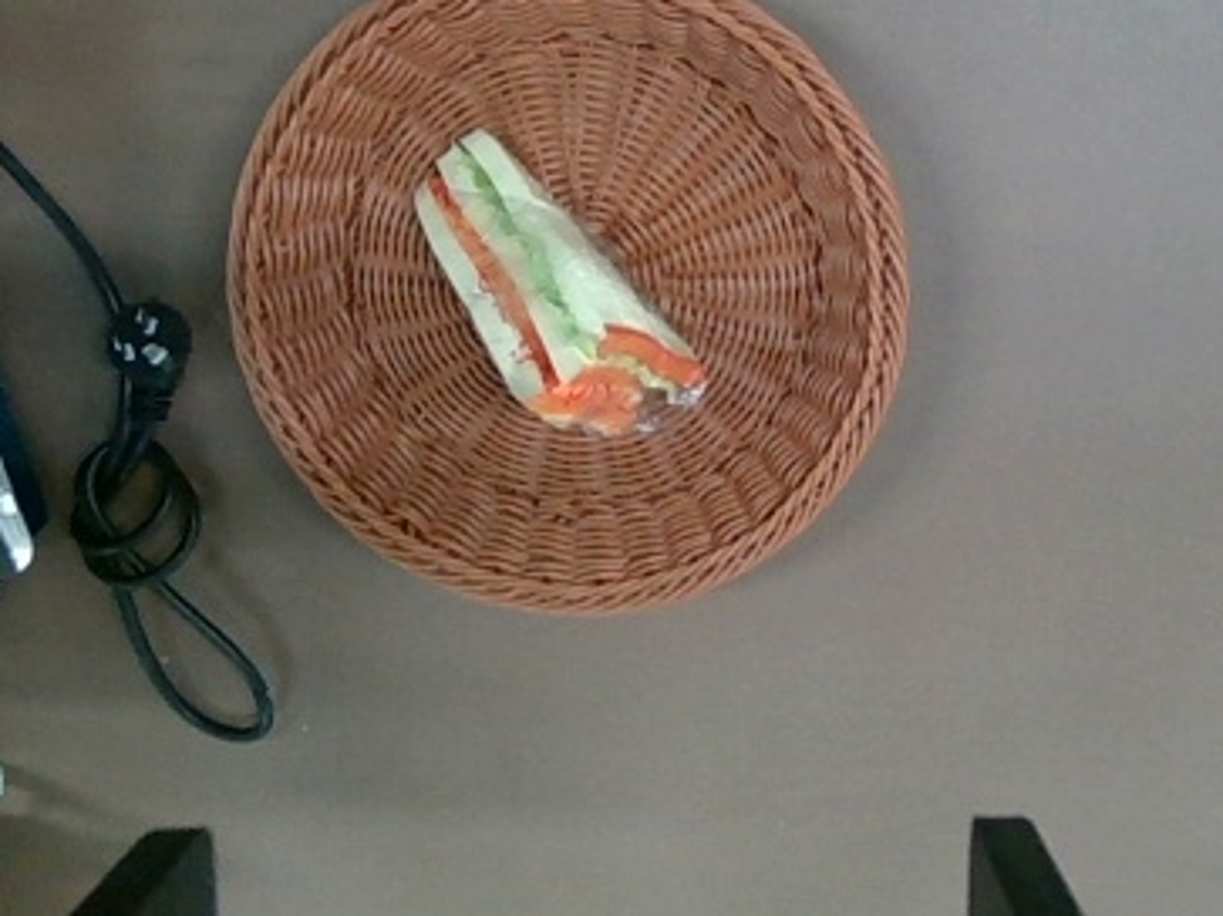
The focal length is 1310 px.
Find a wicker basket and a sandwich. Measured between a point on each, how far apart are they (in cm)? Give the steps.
Wicker basket: pixel (773, 143), depth ≈ 58.8 cm
Sandwich: pixel (554, 291), depth ≈ 51.9 cm
Difference in the image plane ≈ 11.0 cm
Depth difference = 58.8 - 51.9 = 6.9 cm
Total distance = √(difference in the image plane² + depth difference²) = √(11.0² + 6.9²) = 13.0 cm
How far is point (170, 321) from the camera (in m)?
0.60
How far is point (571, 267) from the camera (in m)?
0.53
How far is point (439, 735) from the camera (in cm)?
66.6
